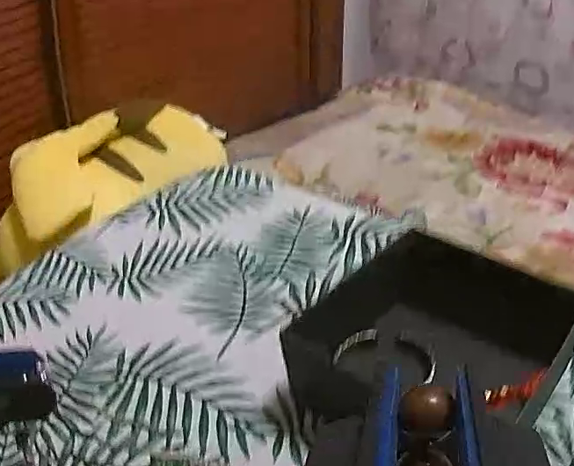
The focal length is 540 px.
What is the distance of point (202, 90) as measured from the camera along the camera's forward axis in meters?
1.219

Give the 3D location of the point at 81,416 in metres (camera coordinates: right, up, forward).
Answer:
(-0.136, -0.112, 0.314)

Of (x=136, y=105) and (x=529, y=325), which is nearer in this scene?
(x=529, y=325)

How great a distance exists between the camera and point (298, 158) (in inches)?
43.71

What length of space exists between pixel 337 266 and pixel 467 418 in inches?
12.65

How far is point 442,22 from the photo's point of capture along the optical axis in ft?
6.894

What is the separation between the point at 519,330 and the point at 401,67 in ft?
7.215

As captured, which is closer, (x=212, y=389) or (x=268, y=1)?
(x=212, y=389)

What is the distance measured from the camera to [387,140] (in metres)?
1.242

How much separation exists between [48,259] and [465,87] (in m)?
2.058

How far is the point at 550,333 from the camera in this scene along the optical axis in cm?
30.1

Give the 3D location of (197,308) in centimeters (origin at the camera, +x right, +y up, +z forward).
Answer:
(-6.7, -5.4, 39.2)

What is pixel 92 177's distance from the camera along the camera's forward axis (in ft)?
2.462

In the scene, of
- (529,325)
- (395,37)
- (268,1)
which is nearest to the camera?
(529,325)

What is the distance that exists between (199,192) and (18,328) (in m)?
0.228

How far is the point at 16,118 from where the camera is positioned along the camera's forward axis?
2.978ft

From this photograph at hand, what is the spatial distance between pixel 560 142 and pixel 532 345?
1108mm

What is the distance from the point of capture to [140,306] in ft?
1.312

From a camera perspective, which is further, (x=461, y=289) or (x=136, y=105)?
(x=136, y=105)

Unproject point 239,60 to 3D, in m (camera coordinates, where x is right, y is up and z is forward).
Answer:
(-0.129, 0.414, 1.275)

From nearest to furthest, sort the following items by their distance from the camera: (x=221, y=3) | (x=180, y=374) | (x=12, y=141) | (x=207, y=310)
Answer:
1. (x=180, y=374)
2. (x=207, y=310)
3. (x=12, y=141)
4. (x=221, y=3)

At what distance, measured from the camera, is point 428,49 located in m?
2.203

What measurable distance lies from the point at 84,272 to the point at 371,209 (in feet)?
2.173
